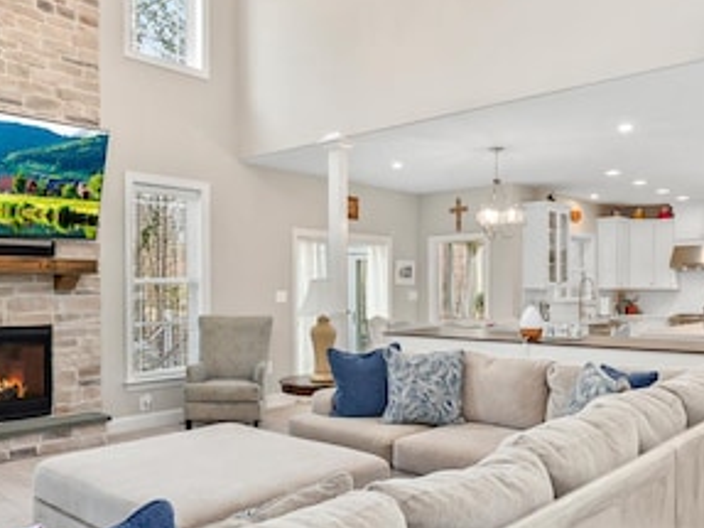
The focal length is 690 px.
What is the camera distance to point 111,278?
5.78m

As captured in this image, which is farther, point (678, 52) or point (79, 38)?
point (79, 38)

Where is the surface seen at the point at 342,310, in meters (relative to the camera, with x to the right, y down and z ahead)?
(-0.11, 0.39, 5.95)

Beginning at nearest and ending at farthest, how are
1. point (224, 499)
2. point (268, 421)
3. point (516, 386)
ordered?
1. point (224, 499)
2. point (516, 386)
3. point (268, 421)

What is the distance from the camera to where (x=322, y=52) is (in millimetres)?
5989

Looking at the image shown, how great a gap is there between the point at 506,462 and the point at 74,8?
17.2ft

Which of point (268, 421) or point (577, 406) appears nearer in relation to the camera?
point (577, 406)

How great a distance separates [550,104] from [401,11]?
1418 mm

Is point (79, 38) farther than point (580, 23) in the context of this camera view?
Yes

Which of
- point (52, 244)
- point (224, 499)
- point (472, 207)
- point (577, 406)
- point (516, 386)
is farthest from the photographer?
point (472, 207)

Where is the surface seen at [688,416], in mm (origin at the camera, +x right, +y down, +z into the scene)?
(1218, 555, 2664)

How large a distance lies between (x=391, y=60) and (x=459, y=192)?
3.66m

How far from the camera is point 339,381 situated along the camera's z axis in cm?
423

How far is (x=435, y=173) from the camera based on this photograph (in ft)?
25.3

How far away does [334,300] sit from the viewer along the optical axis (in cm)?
578

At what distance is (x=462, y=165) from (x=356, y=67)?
2018 millimetres

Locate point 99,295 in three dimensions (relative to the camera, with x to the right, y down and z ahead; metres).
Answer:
(-2.13, 0.26, 5.64)

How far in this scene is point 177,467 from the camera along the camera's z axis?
9.59 ft

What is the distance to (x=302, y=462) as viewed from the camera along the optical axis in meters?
3.05

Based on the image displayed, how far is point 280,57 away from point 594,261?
5.86 m

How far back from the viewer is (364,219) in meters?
8.44

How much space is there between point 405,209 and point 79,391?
196 inches

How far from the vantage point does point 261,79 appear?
6558 mm
